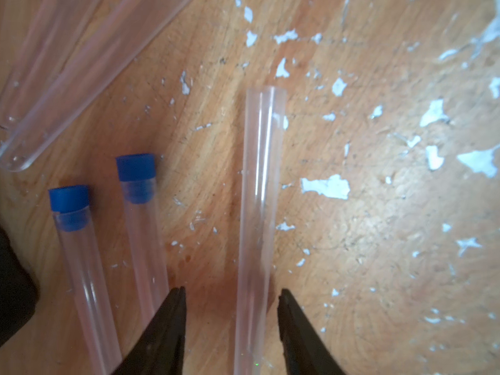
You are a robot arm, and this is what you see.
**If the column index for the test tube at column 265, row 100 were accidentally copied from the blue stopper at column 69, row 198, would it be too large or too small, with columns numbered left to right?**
too small

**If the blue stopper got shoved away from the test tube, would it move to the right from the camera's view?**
no

